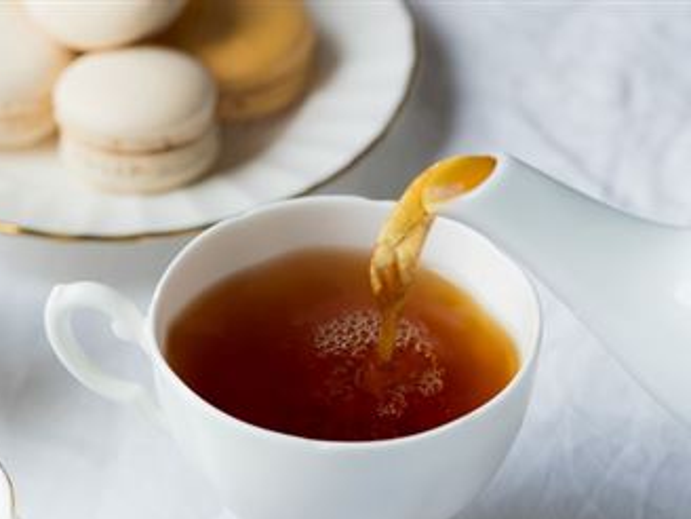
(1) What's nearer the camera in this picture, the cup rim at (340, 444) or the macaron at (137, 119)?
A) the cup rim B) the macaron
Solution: A) the cup rim
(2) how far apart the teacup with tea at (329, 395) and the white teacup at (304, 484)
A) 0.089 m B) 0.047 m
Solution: B) 0.047 m
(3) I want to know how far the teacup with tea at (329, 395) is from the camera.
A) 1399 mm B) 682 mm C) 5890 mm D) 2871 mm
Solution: B) 682 mm
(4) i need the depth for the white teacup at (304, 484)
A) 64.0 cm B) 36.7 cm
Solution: A) 64.0 cm
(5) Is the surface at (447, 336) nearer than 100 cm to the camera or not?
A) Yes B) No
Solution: A) Yes
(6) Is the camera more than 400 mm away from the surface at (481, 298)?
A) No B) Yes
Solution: B) Yes
